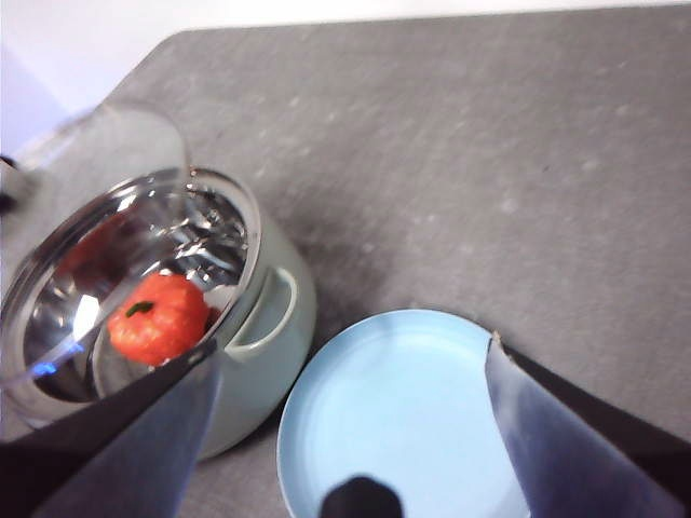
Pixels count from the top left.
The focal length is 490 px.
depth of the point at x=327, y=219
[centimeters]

54.6

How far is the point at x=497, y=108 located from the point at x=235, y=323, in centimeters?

40.1

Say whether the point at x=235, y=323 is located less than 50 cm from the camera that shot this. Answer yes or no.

yes

